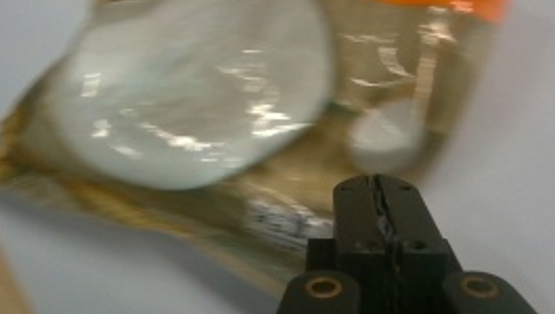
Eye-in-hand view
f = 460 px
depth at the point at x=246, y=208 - 0.126 m
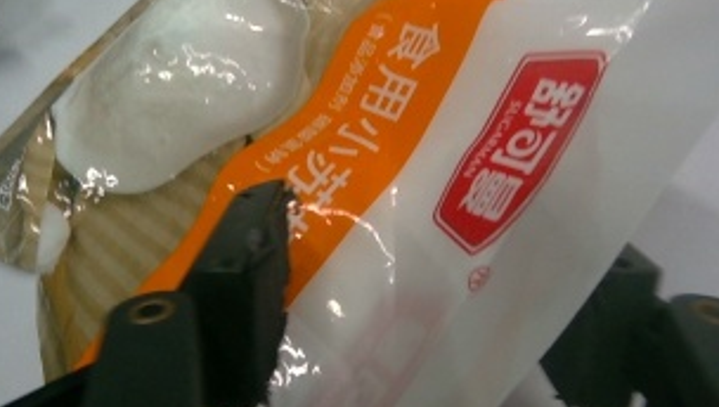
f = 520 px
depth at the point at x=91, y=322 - 0.132 m
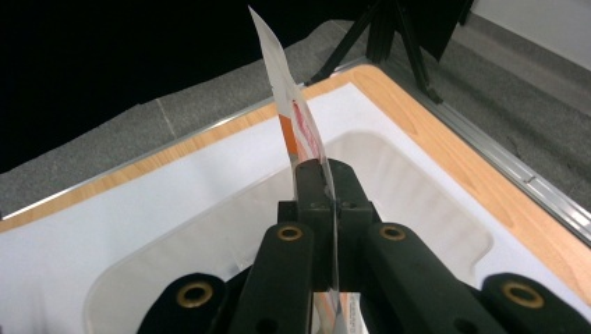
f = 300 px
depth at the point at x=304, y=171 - 0.107 m
